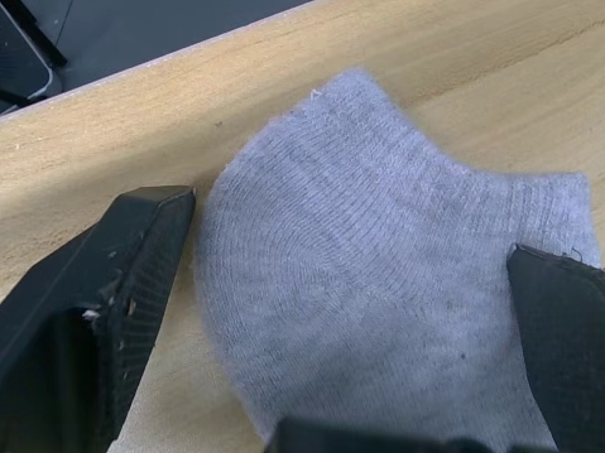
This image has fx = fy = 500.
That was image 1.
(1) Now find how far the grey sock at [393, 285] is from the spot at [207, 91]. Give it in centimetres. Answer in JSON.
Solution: {"answer_cm": 6.1}
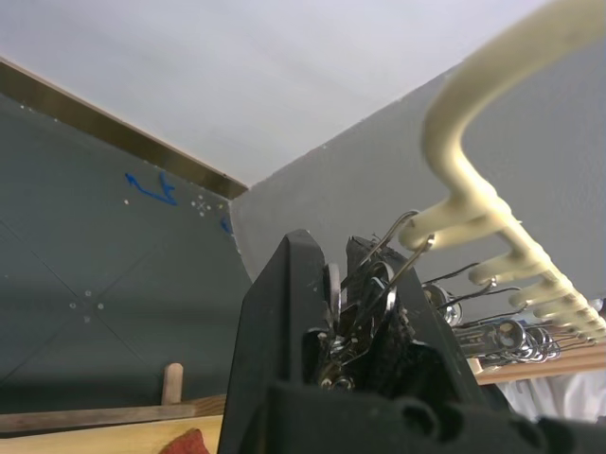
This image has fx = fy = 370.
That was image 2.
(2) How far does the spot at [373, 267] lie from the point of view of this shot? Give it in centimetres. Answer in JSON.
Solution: {"answer_cm": 7.9}
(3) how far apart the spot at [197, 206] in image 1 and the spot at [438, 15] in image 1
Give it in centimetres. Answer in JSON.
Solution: {"answer_cm": 7.9}
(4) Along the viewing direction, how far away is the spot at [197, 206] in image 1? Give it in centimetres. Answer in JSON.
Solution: {"answer_cm": 10.5}
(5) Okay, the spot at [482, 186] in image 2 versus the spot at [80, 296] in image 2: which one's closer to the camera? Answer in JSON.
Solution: {"answer": "spot at [482, 186] in image 2"}
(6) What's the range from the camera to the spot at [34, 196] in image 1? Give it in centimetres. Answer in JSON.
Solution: {"answer_cm": 10.8}
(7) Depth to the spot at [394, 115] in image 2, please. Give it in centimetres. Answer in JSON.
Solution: {"answer_cm": 93.6}
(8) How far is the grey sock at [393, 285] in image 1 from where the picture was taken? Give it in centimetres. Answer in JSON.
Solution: {"answer_cm": 10.3}
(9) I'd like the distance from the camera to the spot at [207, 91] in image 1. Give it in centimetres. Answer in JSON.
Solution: {"answer_cm": 11.4}
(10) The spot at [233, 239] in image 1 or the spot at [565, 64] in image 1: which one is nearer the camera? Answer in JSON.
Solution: {"answer": "spot at [233, 239] in image 1"}
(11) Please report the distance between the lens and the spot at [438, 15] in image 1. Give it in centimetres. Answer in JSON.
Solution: {"answer_cm": 12.5}
